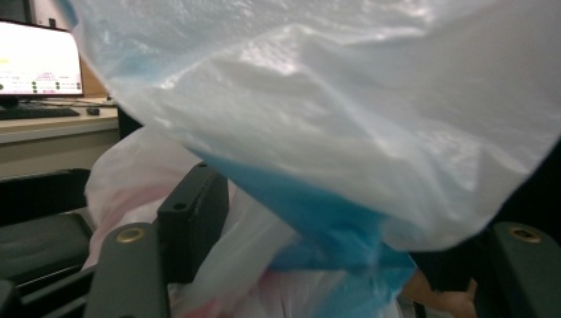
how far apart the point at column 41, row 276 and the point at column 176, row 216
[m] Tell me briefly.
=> Roughly 1.14 m in a straight line.
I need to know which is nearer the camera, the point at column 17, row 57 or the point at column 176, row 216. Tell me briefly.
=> The closer one is the point at column 176, row 216.
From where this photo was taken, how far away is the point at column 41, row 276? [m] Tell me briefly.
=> Its depth is about 0.89 m.
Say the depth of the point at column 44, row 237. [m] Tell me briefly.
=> Roughly 1.04 m from the viewpoint.
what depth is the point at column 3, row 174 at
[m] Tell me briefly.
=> Close to 1.23 m.
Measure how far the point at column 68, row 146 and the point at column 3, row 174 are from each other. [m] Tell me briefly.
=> Around 0.27 m.
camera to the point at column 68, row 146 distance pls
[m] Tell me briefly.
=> The point at column 68, row 146 sits about 1.43 m away.
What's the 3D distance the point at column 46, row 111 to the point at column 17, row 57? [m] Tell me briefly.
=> Roughly 0.28 m.
